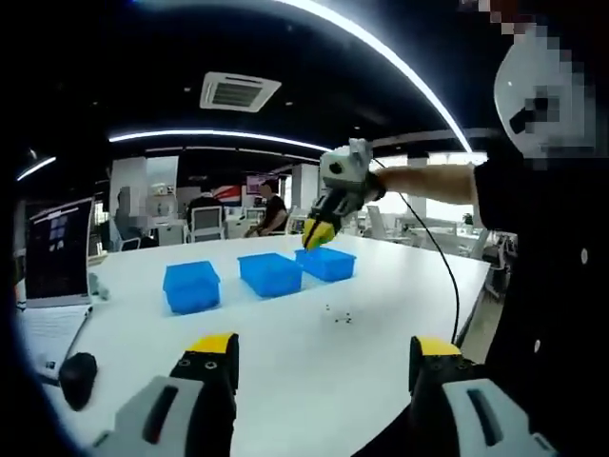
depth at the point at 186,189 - 4.133 m.
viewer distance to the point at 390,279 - 0.535 m.
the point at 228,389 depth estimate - 0.064 m.
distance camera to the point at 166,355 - 0.185 m.
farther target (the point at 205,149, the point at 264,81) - The point at 205,149.
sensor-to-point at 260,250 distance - 0.858 m.
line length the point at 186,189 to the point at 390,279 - 5.287 m.
